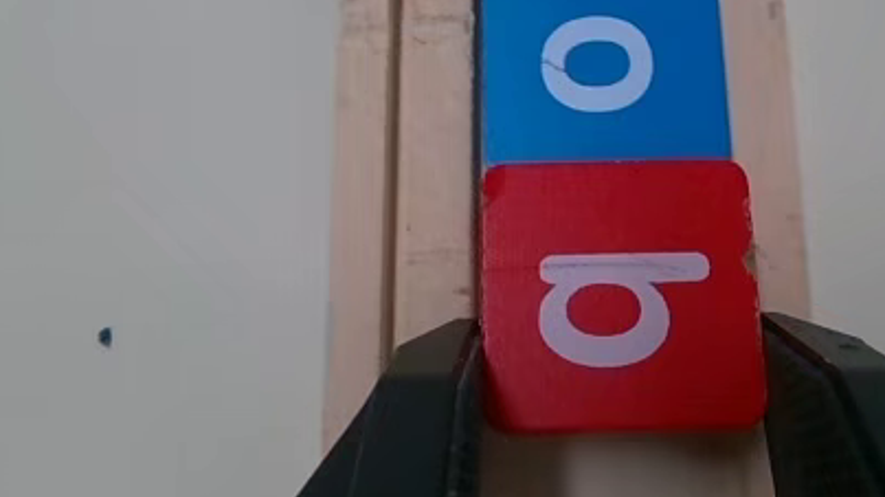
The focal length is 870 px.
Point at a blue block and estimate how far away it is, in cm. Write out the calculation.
Pixel: (631, 78)
Endpoints: (481, 59), (720, 54)
Span in the image = √((720 - 481)² + (59 - 54)²) = 239 px
Physical span ≈ 3.0 cm
Distance from the camera = focal length · physical span / span in the image = 870 · 3.0 / 239 = 10.9 cm
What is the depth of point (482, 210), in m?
0.10
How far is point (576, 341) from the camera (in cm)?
9.4
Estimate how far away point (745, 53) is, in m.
0.13
